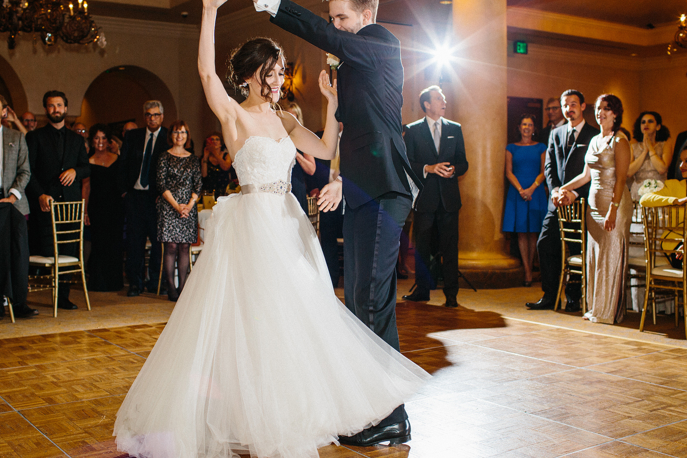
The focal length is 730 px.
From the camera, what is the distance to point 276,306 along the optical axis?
8.26 feet

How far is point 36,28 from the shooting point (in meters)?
7.13

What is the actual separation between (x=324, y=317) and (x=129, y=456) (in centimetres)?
85

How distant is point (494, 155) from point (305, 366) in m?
5.14

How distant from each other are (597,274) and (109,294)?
14.1 ft

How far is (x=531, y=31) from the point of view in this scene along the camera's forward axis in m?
11.7

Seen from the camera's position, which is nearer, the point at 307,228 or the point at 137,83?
the point at 307,228

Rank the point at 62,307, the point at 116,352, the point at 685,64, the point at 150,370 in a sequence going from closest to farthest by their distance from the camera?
the point at 150,370 → the point at 116,352 → the point at 62,307 → the point at 685,64

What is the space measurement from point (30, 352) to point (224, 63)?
7.49 m

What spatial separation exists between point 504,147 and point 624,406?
172 inches

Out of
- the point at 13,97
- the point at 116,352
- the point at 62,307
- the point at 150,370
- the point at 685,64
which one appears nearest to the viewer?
the point at 150,370

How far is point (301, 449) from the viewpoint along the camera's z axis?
7.90 ft

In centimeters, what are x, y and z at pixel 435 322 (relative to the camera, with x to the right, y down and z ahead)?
(65, 67, 522)

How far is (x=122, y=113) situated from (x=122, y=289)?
8.67 meters

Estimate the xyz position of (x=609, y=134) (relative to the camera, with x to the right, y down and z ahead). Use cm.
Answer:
(188, -67, 523)

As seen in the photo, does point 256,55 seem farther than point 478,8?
No

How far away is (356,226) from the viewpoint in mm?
2666

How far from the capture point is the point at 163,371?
8.17 ft

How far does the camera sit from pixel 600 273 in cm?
535

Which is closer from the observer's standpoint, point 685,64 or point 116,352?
point 116,352

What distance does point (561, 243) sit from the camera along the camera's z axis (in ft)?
19.3

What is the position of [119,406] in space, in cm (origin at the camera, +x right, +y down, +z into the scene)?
(-99, 78, 320)

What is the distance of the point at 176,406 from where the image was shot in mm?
2382
